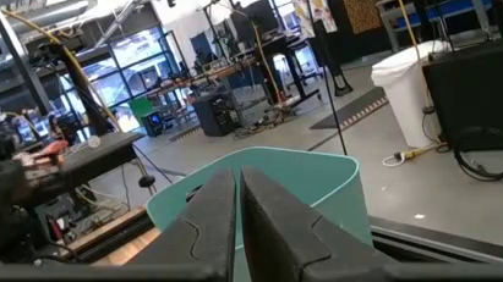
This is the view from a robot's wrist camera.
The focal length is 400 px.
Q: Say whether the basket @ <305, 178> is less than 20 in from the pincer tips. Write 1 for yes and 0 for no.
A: 1
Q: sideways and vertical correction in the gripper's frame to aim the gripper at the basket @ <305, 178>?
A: 4.5 in to the right, 7.5 in down
